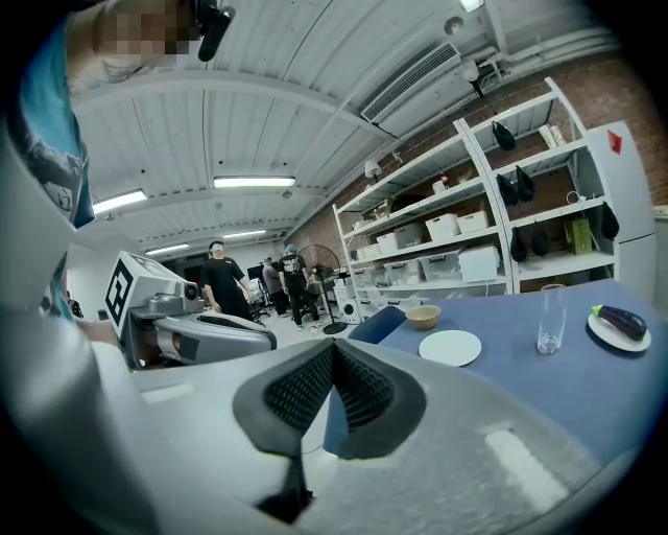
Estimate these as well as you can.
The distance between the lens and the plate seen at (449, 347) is 0.32 metres.
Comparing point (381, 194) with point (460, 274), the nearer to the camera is point (460, 274).
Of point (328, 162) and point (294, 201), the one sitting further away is point (294, 201).
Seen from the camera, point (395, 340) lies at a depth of 0.45 metres.
